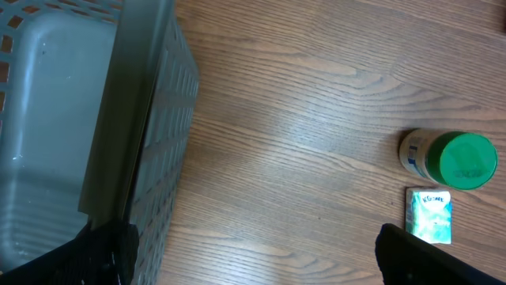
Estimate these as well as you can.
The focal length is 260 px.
Q: Which half of the photo could you skip when looking for the bottle at x=451, y=157, right or left?
Options: left | right
A: left
Q: Sweeping sideways from the photo's centre, which direction gets you to the edge without ever passing the grey plastic basket at x=81, y=135, right or left?
Options: right | left
A: right
